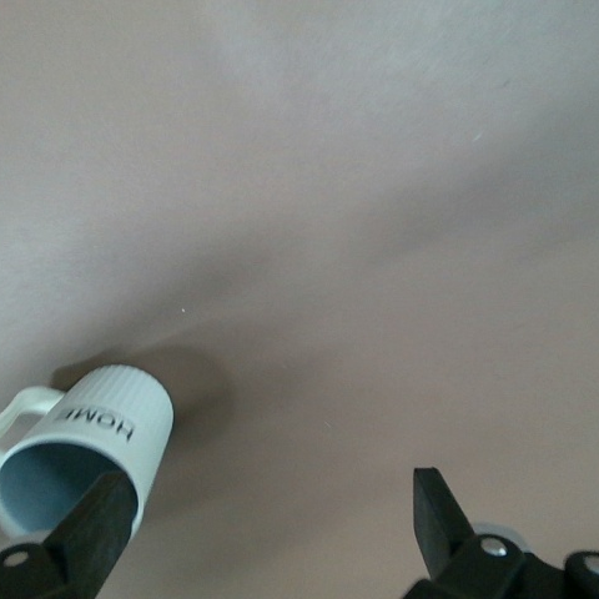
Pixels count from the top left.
Prompt: How far must the fingertips go to be at the mug located at (110, 423)? Use a full sentence.
Response: From the fingertips, the distance to the mug located at (110, 423) comes to 16.4 centimeters.

